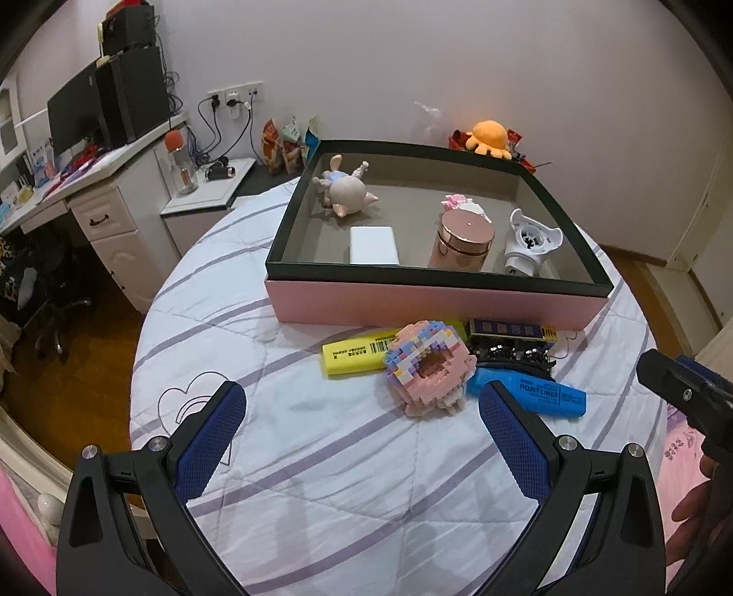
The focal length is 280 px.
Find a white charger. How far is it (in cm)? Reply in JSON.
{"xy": [372, 243], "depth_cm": 23.5}
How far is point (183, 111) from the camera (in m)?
0.847
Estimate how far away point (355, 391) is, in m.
0.179
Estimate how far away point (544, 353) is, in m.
0.189
